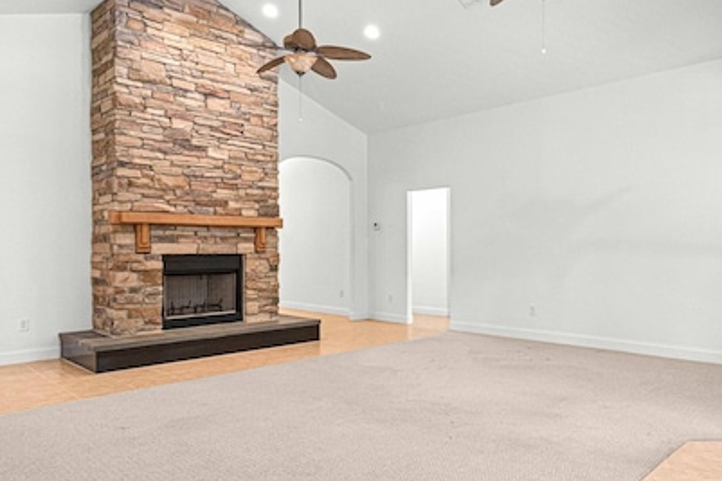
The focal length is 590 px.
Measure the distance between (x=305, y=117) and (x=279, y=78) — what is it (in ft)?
2.14

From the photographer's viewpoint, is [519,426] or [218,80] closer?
[519,426]

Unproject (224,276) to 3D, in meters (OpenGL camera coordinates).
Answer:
(-1.64, -0.44, -7.22)

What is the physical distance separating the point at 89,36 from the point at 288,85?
268 centimetres

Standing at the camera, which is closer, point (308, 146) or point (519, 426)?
point (519, 426)

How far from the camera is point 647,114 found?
6.11 m

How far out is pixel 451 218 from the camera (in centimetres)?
810

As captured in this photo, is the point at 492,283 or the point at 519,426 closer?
the point at 519,426

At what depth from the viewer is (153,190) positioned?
6.36m

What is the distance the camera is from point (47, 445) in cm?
349

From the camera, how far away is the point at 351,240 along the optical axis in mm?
9451

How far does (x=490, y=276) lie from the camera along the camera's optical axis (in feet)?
24.9

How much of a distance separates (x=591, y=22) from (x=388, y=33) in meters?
2.21

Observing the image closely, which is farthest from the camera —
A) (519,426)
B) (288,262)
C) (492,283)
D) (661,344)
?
(288,262)

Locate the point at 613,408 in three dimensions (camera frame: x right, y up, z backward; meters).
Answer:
(1.82, -1.20, -4.10)

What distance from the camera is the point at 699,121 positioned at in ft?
18.8

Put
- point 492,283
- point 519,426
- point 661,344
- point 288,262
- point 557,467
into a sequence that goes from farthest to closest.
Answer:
point 288,262 > point 492,283 > point 661,344 > point 519,426 > point 557,467

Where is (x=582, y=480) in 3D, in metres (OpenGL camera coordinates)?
(1.09, -1.18, -2.82)

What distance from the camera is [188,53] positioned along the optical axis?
6697 mm

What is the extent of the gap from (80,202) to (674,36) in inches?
245

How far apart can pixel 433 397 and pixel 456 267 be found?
146 inches

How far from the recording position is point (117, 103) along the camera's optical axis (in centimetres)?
611

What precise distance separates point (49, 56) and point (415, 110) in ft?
14.3
